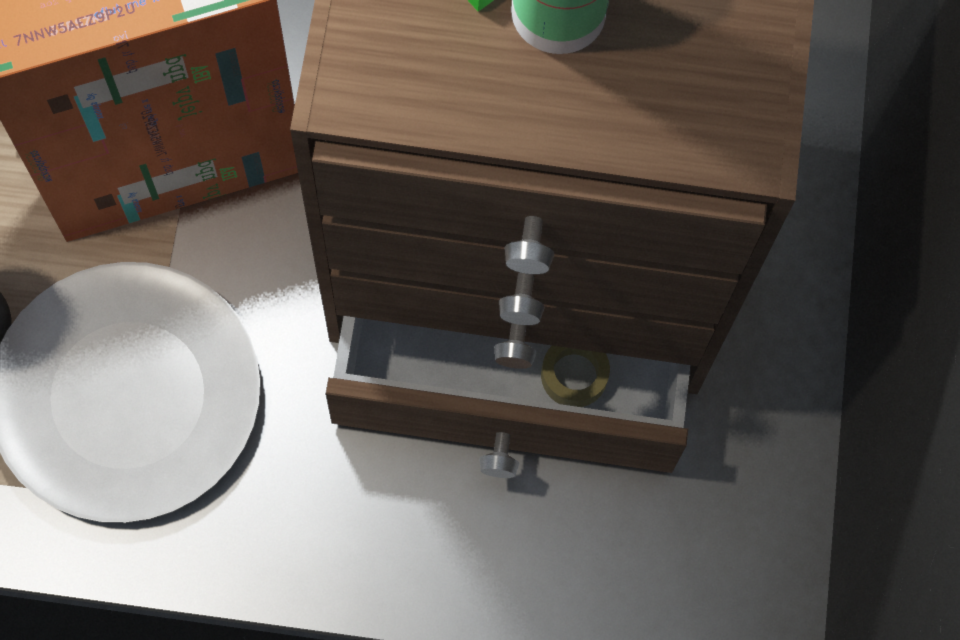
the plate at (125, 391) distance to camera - 131 cm
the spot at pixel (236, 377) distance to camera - 131 cm
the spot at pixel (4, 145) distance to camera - 137 cm
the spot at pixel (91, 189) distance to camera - 128 cm
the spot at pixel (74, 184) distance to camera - 126 cm
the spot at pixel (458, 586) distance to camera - 128 cm
